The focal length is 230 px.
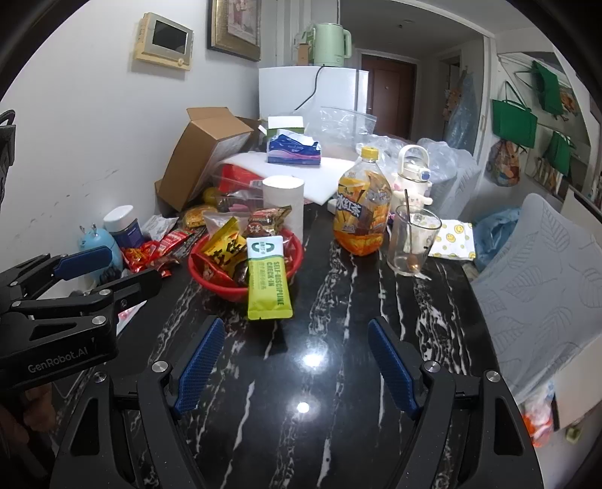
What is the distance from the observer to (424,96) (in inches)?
93.12

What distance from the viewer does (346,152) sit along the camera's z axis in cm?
65.3

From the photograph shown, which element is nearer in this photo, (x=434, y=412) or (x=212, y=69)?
(x=434, y=412)

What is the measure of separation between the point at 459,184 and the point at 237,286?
593mm

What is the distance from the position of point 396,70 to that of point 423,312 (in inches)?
154.19

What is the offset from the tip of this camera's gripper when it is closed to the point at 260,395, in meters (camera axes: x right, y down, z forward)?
(-0.042, 0.124, 0.102)

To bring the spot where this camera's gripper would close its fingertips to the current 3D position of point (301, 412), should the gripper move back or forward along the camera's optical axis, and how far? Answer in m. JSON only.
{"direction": "forward", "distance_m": 0.087}

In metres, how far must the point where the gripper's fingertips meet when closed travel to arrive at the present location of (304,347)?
0.18

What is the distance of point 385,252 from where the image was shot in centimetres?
44.8

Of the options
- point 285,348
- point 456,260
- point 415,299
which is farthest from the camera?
point 456,260

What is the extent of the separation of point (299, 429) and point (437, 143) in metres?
0.86

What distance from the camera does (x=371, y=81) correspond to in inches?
107.11

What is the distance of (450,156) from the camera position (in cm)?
54.1

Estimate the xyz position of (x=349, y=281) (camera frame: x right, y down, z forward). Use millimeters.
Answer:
(90, 41, 383)

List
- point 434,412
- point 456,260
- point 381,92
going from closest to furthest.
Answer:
1. point 434,412
2. point 456,260
3. point 381,92

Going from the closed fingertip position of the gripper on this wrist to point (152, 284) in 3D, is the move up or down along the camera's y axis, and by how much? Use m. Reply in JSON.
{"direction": "up", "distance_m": 0.019}

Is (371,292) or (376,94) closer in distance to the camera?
(371,292)

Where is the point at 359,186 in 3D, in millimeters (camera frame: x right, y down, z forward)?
(104, -117, 359)

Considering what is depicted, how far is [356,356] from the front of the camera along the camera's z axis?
0.27 meters

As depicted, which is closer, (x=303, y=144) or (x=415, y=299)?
(x=415, y=299)

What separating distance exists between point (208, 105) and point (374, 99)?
3.36 m

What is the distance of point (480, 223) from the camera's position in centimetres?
123.3

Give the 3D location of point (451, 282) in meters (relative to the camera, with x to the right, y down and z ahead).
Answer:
(0.304, 0.050, 0.378)

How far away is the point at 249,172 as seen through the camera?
1.857 feet

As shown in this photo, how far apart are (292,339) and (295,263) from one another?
106mm

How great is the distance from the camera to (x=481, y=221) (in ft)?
4.02

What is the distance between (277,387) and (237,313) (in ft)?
0.42
